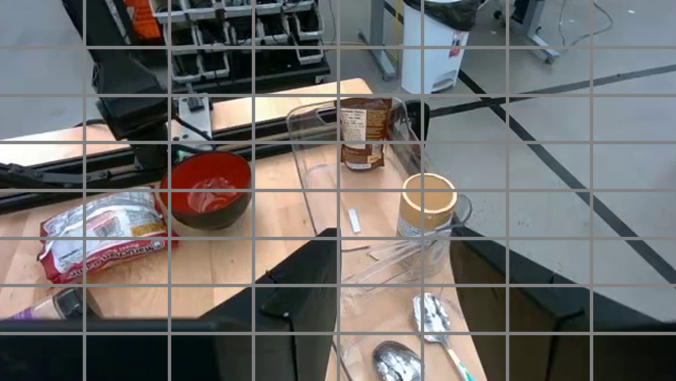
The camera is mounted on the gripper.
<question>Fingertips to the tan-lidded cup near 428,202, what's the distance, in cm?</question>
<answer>29.6</answer>
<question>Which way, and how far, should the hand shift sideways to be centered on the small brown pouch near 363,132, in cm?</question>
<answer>left 0.5</answer>
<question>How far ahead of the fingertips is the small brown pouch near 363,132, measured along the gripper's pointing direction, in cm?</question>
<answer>42.5</answer>
